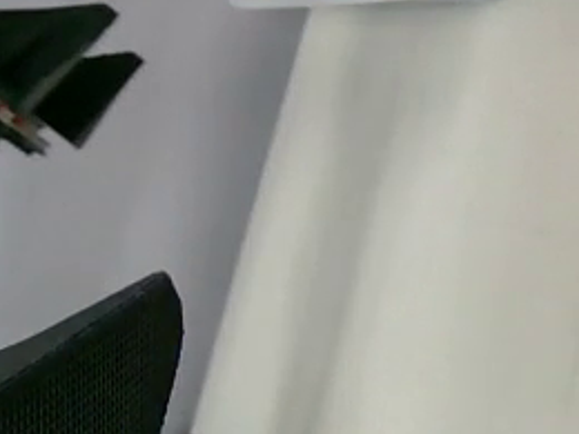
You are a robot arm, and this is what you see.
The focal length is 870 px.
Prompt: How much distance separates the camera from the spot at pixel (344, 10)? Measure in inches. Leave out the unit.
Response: 37

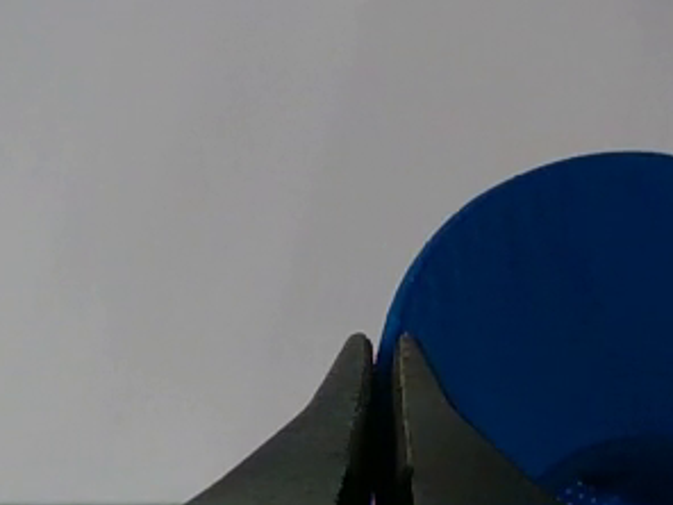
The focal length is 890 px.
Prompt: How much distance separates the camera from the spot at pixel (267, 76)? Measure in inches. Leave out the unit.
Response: 32

